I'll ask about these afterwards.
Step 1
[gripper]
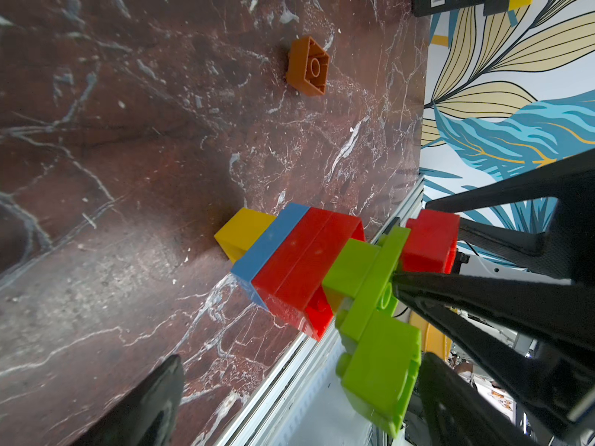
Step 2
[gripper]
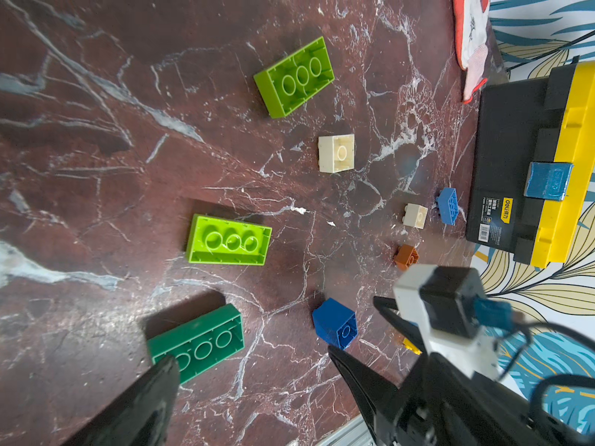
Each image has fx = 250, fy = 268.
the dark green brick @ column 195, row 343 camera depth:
7.2in
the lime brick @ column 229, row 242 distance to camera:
7.9in
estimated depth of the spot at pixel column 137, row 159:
6.2in
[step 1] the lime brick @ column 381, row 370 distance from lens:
3.7in
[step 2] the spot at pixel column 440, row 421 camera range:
3.3in
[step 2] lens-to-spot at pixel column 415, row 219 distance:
14.8in
